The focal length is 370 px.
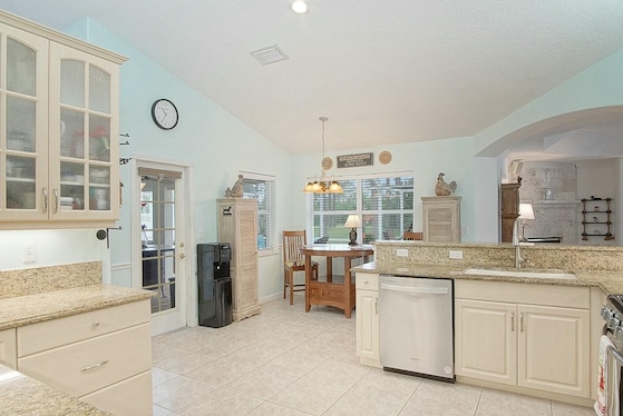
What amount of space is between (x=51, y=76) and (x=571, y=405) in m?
3.96

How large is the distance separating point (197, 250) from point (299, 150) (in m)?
2.73

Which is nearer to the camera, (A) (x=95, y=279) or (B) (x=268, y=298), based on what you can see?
(A) (x=95, y=279)

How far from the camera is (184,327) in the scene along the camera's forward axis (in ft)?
15.0

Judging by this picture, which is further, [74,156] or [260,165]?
[260,165]

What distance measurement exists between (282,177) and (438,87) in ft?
10.3

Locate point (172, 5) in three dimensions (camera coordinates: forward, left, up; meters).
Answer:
(3.24, 1.20, 1.75)

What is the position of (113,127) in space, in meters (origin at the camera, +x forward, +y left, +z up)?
(2.44, 1.29, 0.53)

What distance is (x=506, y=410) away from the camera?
2.52 meters

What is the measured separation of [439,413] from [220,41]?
3.73m

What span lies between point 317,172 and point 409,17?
367cm

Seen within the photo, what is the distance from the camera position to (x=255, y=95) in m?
4.74

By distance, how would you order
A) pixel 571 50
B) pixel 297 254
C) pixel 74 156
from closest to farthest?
1. pixel 74 156
2. pixel 571 50
3. pixel 297 254

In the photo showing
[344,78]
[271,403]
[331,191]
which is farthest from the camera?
[331,191]

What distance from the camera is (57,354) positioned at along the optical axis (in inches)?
73.9

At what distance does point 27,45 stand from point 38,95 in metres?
0.27

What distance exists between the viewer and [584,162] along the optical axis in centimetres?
907

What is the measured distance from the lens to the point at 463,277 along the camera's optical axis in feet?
9.28

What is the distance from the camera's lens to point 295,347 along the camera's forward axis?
12.6 feet

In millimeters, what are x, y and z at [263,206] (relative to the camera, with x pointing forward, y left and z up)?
(6261, 804, 27)

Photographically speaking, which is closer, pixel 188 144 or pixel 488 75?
pixel 488 75

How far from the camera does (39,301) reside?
82.7 inches

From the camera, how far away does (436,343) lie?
2924mm
